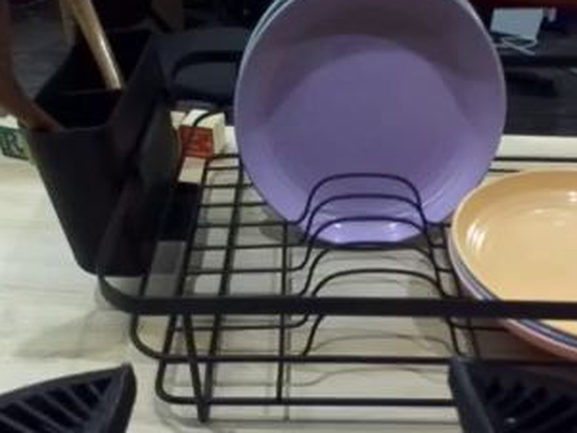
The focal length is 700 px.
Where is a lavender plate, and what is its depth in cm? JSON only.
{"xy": [370, 91], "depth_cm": 46.7}
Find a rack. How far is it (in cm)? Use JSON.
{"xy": [255, 305], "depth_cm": 30.4}
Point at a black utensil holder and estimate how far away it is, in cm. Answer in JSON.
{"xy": [106, 161], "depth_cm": 36.6}
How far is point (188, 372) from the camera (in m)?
0.40
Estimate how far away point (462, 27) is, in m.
0.44
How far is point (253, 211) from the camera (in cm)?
53.7
